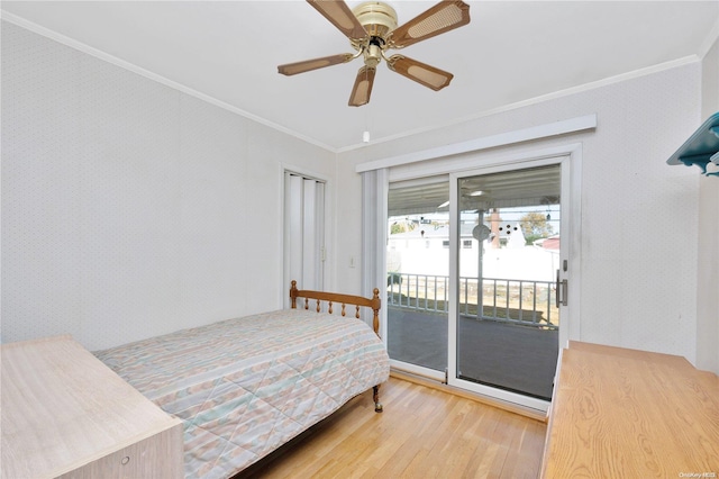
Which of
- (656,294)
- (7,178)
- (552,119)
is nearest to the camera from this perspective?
(7,178)

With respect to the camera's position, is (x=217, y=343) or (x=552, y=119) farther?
(x=552, y=119)

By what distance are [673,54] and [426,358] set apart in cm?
286

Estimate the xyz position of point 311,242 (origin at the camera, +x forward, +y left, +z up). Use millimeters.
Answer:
(3285, 509, -30)

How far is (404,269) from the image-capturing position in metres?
3.24

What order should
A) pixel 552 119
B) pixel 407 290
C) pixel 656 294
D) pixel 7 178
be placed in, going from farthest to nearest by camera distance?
pixel 407 290, pixel 552 119, pixel 656 294, pixel 7 178

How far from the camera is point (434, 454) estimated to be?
74.4 inches

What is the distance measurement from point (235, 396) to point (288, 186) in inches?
79.8

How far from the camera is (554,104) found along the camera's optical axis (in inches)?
89.1

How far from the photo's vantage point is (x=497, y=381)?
2.60 meters

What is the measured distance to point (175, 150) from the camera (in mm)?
2203

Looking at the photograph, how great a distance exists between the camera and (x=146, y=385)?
1328mm

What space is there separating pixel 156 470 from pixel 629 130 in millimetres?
2897

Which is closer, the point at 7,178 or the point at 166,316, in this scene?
the point at 7,178

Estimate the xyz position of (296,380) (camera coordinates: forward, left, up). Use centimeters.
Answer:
(177, 36, -81)

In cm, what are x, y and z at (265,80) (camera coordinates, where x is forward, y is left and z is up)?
(212, 65, 109)

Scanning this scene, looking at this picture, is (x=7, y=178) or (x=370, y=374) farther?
(x=370, y=374)

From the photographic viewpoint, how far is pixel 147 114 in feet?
6.75

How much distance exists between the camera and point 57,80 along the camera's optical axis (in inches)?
67.3

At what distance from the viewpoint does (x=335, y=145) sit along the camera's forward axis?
3436mm

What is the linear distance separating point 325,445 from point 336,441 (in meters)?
0.08

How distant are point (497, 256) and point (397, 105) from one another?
150 centimetres

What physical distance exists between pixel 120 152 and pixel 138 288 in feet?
2.85
